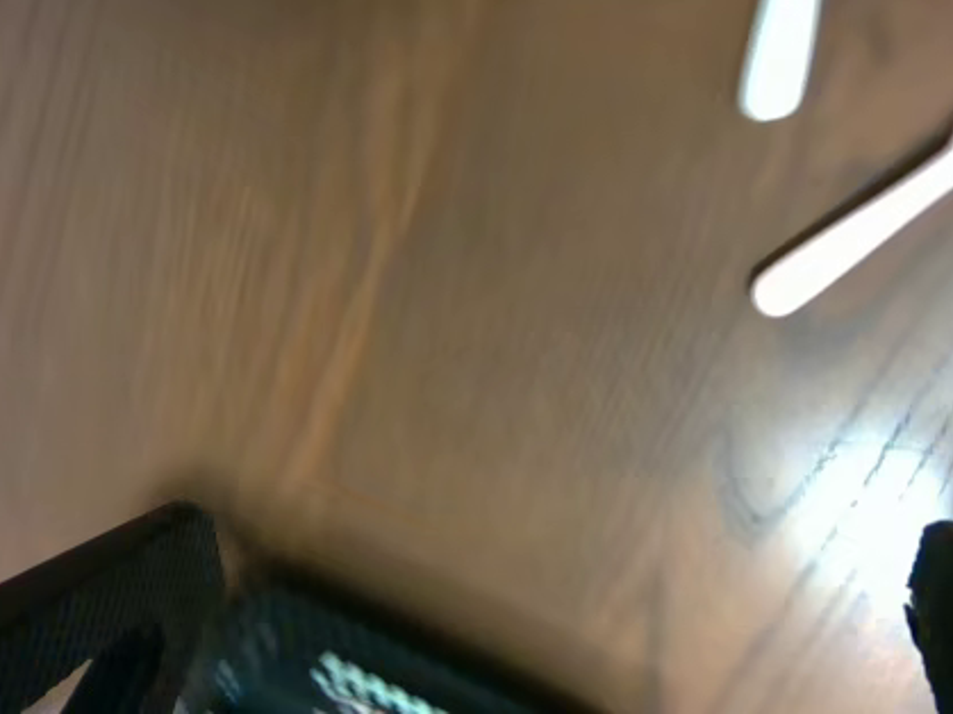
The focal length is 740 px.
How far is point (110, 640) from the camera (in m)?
0.076
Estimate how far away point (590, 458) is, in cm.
37.0
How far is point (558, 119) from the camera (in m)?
0.344
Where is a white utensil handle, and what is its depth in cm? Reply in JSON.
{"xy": [785, 23], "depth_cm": 31.4}
